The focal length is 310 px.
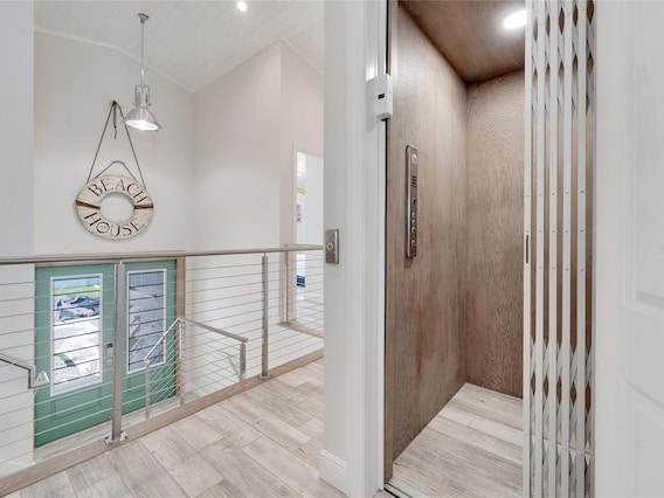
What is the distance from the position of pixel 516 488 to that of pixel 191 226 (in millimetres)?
4601

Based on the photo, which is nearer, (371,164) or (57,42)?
(371,164)

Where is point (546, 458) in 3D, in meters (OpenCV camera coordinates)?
(0.67, 0.65, 0.99)

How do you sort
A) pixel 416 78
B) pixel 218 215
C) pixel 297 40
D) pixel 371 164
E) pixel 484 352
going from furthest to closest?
1. pixel 218 215
2. pixel 297 40
3. pixel 484 352
4. pixel 416 78
5. pixel 371 164

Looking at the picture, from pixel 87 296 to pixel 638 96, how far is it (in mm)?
4862

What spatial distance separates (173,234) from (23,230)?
2.49 meters

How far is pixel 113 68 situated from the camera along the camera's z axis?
387cm

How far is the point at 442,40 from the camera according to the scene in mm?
1624

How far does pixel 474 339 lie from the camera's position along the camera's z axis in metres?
2.04

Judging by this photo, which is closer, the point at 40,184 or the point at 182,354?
the point at 40,184

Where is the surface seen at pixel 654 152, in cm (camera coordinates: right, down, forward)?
(51, -15, 51)

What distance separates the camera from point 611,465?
63cm

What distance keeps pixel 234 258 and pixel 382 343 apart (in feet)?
10.0

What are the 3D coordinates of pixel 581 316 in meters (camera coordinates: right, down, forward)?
(0.70, 0.19, 0.89)

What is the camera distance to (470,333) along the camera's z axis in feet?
6.73

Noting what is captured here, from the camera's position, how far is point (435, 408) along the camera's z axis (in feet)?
5.62

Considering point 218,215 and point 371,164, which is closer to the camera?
point 371,164

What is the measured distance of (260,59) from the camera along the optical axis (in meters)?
3.59

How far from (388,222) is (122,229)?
3.95m

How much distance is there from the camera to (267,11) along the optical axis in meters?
3.03

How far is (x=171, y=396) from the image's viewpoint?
14.4 ft

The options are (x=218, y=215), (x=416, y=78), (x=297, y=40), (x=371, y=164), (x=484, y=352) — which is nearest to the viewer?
(x=371, y=164)

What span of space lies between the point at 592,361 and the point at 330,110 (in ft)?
3.88
